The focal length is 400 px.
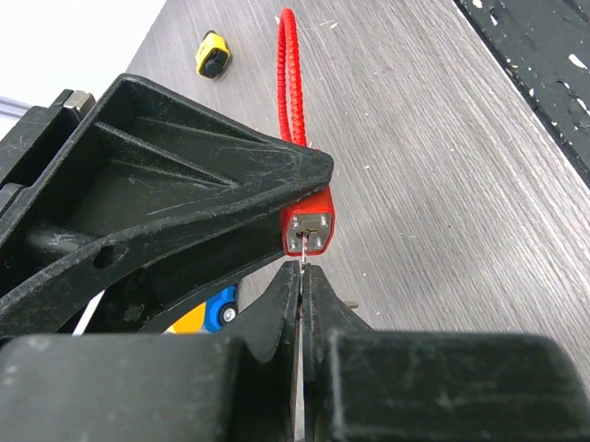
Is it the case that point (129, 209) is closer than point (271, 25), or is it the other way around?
point (129, 209)

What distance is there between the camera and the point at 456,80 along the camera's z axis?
0.303m

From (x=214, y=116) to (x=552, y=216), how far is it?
22.3 cm

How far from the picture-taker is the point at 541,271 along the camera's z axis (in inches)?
9.80

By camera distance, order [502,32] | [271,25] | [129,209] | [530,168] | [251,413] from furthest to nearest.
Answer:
[271,25] → [502,32] → [530,168] → [129,209] → [251,413]

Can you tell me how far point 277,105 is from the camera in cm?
45.3

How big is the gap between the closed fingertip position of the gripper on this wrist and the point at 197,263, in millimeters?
43

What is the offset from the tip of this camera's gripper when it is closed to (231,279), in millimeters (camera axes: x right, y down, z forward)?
(-27, 5, 15)

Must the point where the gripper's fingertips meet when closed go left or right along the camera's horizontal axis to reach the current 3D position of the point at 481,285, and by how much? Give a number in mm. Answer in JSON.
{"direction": "right", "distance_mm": 130}

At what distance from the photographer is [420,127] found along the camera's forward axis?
0.321m

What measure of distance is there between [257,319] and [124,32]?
0.805 m

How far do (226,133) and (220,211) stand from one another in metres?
0.035

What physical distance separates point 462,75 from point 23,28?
0.734 metres

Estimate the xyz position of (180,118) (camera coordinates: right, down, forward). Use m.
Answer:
(-0.041, -0.037, 0.144)

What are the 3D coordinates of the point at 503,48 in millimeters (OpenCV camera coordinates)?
(150, -124, 279)

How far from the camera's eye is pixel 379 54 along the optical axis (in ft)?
1.174

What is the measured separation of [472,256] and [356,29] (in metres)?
0.242

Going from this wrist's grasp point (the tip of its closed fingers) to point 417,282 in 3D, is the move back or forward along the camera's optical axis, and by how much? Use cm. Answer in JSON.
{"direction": "forward", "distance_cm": 16.0}

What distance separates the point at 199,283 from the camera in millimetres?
160

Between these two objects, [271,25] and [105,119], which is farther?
[271,25]

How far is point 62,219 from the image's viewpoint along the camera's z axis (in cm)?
12.0

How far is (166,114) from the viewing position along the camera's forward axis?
0.472 ft

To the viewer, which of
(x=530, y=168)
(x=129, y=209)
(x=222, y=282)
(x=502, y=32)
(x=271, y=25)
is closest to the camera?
(x=129, y=209)

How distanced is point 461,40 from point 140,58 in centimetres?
63.4

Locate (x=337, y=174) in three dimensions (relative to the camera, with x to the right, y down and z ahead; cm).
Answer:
(4.1, -4.4, 37.8)

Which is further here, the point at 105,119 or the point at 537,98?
the point at 537,98

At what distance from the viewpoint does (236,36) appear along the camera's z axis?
52.7cm
